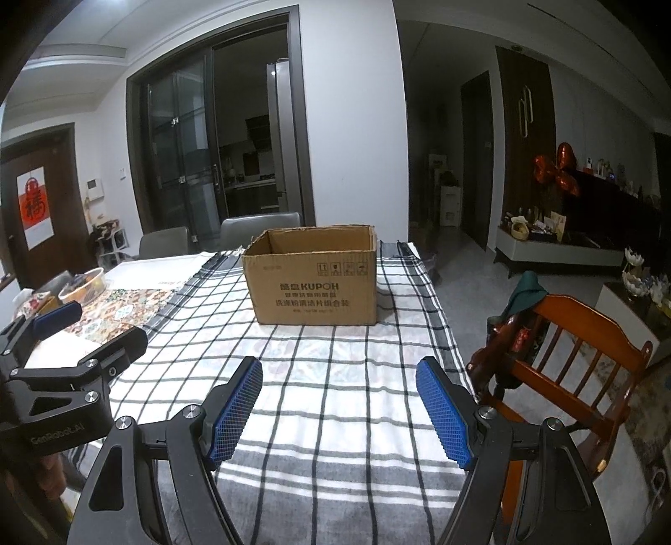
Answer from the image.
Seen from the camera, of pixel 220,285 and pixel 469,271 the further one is pixel 469,271.
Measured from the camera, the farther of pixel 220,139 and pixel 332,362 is pixel 220,139.
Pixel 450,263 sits 2361 mm from the camera.
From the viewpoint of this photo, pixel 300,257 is 412 mm away.
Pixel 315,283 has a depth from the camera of 436 mm.
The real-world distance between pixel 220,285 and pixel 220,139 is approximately 3655 mm.
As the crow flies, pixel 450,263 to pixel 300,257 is 2268 mm.
